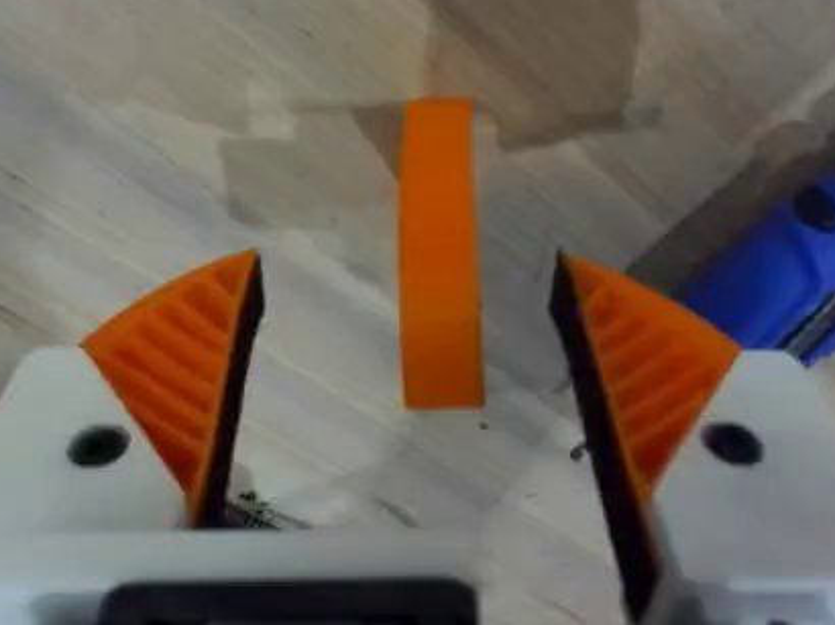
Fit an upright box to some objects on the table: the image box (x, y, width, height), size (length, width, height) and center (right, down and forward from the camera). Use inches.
- orange rectangular block: [399, 100, 86, 309], [1.6, 0.7, 3.5], [0.2, -0.9, 7.9] in

